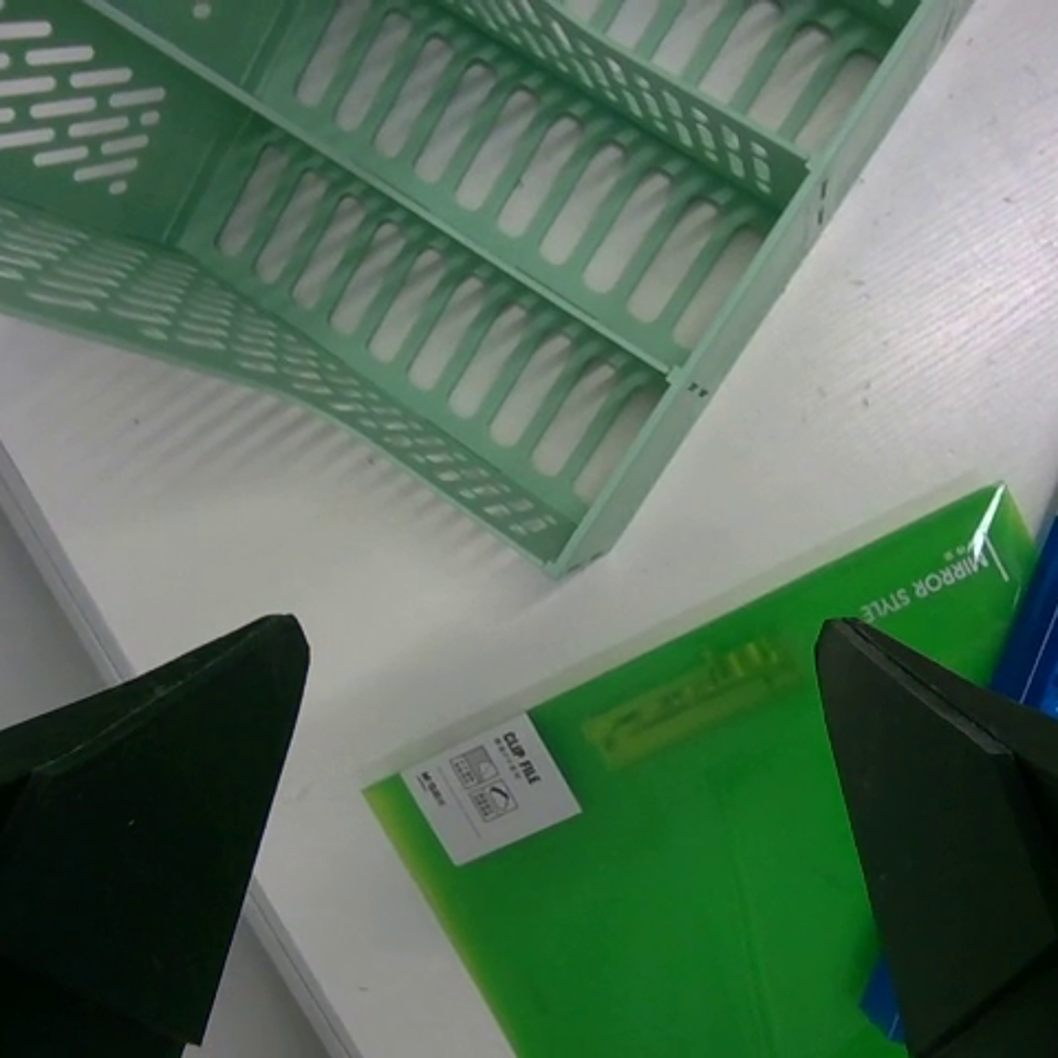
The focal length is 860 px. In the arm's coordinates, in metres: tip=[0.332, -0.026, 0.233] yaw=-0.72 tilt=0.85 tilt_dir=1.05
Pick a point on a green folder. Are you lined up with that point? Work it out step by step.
Green folder: pixel (686, 920)
Going straight down, the gripper lands at: (700, 547)
Error right in the image ≈ -0.005 m
Error up in the image ≈ -0.166 m
Image right, in the arm's axes = (cos(yaw), sin(yaw)) = (cos(-0.72), sin(-0.72)) = (0.752, -0.659)
Image up, in the arm's axes = (-sin(yaw), cos(yaw)) = (0.659, 0.752)
Move = error right * image right + error up * image up = -0.005 * (0.752, -0.659) + (-0.166) * (0.659, 0.752) = (-0.113, -0.122) m
New position = tip + move = (0.332, -0.026) + (-0.113, -0.122) = (0.219, -0.148) m
Distance to move = sqrt((-0.113)^2 + (-0.122)^2) = 0.166 m
Lined up (within 0.02 m)? 0.166 >= 0.02, so no
